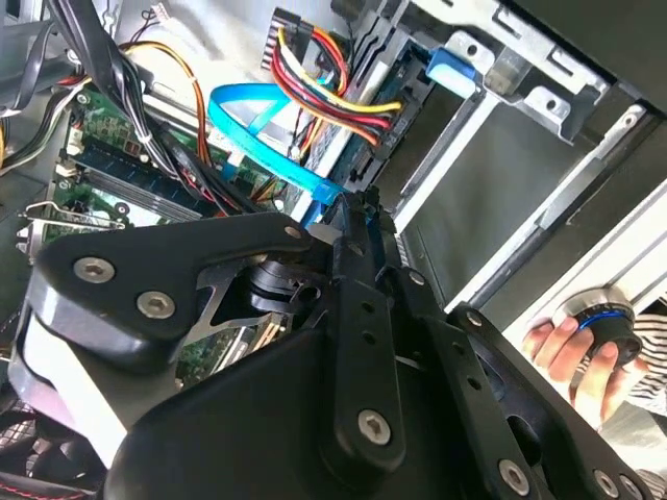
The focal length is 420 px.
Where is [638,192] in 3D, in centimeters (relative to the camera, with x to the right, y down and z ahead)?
(11.0, -2.0, 14.6)

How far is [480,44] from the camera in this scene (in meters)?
0.132

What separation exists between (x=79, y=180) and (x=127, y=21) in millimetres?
114

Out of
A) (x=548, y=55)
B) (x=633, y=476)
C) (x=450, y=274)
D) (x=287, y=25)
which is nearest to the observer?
(x=633, y=476)

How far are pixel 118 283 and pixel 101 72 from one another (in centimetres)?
16.0

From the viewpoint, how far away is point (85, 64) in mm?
184

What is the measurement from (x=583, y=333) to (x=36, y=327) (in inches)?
16.75

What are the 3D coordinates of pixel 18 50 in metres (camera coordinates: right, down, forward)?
(-0.150, -0.095, 0.196)

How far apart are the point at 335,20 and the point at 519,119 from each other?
0.436ft

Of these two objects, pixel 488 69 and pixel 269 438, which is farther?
pixel 488 69

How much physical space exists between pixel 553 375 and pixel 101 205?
41.8 cm

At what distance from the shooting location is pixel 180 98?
0.947 ft

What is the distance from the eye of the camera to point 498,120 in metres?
0.252

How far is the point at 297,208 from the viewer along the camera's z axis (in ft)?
0.586

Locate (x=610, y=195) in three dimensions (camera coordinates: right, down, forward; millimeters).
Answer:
(100, -19, 146)

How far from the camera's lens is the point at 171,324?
68 mm

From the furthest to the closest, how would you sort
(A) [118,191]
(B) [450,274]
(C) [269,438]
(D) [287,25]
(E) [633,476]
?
(A) [118,191] → (B) [450,274] → (D) [287,25] → (E) [633,476] → (C) [269,438]

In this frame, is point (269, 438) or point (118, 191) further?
point (118, 191)

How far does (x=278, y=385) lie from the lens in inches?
2.76

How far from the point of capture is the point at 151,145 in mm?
229

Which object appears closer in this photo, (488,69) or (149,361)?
(149,361)

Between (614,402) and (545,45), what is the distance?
415 millimetres

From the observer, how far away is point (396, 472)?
65 mm
